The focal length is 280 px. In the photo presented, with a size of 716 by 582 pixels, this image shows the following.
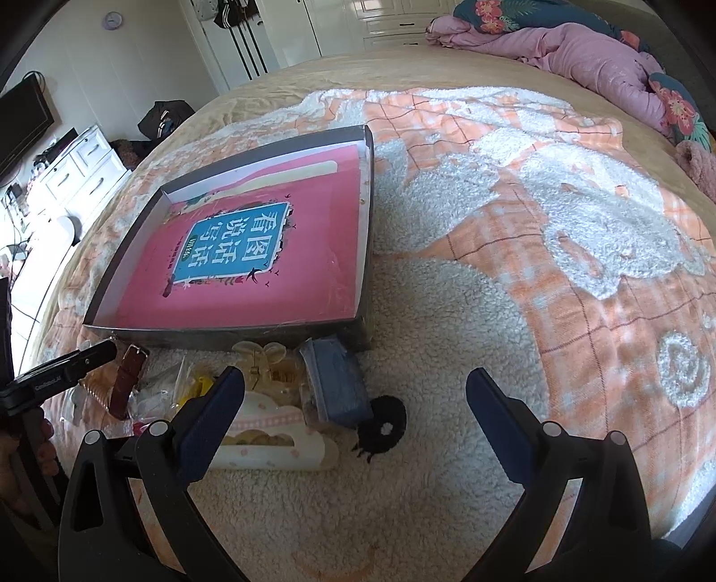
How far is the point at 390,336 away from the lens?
156 mm

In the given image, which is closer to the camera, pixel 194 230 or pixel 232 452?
pixel 232 452

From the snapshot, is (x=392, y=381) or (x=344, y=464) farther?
(x=392, y=381)

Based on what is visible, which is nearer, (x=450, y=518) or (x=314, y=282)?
(x=450, y=518)

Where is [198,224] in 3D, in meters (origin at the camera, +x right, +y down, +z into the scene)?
(-0.175, -0.078, 0.265)

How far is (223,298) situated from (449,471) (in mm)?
194

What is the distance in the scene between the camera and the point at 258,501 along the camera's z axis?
10.8 cm

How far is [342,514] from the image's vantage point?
10.1cm

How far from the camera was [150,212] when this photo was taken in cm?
28.6

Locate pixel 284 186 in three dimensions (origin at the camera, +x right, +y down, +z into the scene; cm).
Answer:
(-7.6, -11.6, 27.2)

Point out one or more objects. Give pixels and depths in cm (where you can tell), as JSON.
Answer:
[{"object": "crumpled pink quilt", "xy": [582, 58]}, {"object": "bed", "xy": [278, 90], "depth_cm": 66.6}, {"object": "orange-and-white fleece blanket", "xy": [515, 215], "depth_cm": 17.9}, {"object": "dark bag", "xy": [166, 119], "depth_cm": 142.5}]

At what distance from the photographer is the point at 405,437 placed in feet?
0.40

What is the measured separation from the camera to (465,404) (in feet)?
0.40

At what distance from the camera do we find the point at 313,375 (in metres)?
0.12

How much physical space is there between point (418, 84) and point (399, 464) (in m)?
0.62

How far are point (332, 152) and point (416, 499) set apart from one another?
0.31 metres

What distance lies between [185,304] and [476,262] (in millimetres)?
232

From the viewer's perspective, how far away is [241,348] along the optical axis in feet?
0.47
